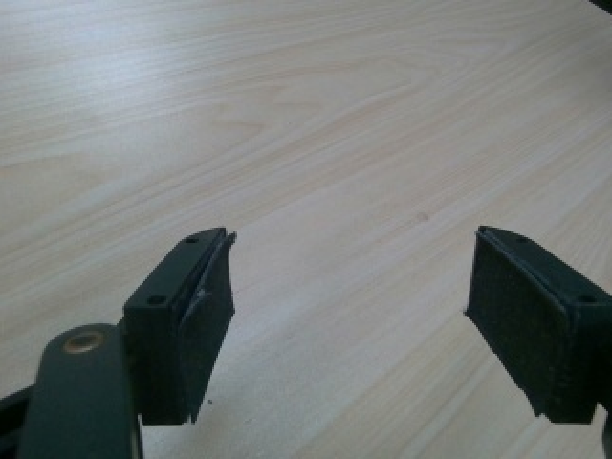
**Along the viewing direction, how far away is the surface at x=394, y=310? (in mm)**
Approx. 171 millimeters.

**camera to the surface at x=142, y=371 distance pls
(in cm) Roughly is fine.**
Approx. 7 centimeters.

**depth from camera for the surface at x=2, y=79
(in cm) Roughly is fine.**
Approx. 20 centimeters.

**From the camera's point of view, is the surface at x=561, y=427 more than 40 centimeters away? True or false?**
False.

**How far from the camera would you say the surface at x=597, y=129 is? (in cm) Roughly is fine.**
Approx. 29 centimeters.

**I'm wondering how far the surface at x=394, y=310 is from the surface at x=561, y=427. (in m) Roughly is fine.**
Approx. 0.08 meters.

